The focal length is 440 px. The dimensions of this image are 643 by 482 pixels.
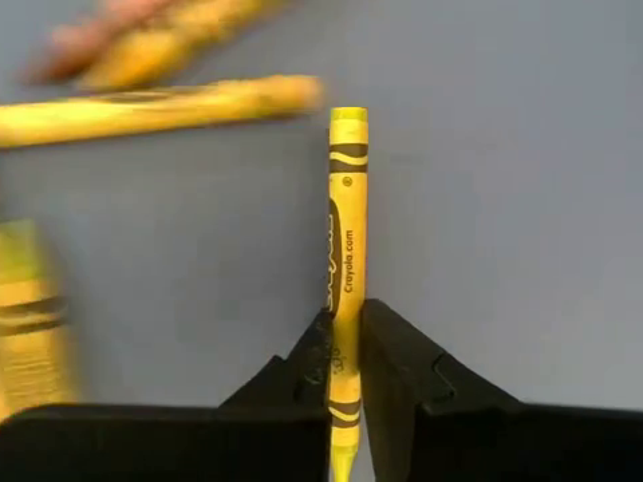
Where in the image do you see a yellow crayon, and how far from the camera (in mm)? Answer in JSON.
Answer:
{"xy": [346, 216], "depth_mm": 97}

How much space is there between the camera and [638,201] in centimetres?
14.2

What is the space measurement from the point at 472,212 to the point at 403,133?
0.098 feet

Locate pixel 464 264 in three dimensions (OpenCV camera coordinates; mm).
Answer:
(40, 7, 125)

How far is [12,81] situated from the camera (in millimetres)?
91

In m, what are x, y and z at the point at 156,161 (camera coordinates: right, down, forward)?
(-0.039, -0.019, 0.100)

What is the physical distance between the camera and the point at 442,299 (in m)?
0.124

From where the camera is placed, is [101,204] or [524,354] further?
[524,354]

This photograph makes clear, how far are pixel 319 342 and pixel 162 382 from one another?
4.8 cm

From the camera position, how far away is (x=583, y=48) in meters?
0.134

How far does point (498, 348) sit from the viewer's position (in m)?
0.130

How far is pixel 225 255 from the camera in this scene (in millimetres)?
106

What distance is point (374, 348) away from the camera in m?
0.080

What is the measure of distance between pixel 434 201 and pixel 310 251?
0.038 meters

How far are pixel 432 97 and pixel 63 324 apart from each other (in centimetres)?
10.9

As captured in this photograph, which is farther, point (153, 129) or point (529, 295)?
point (529, 295)

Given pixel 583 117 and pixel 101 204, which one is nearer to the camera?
pixel 101 204

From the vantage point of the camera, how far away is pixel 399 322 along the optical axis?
0.091 m
